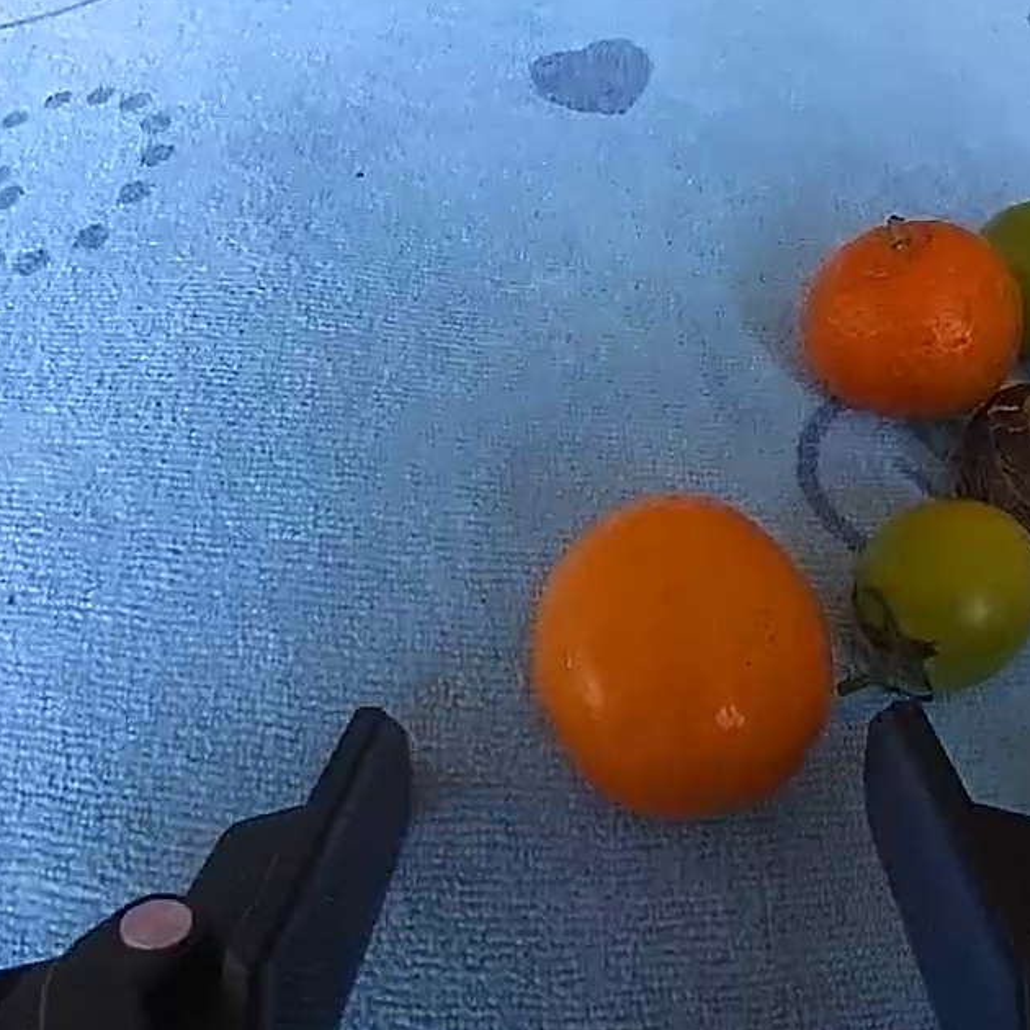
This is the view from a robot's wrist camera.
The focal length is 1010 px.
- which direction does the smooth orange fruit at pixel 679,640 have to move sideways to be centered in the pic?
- left
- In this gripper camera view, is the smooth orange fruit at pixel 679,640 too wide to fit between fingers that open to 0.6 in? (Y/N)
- Y
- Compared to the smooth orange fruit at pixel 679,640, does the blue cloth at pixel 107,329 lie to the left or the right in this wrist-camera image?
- left
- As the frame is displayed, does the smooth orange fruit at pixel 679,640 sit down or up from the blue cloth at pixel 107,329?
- down
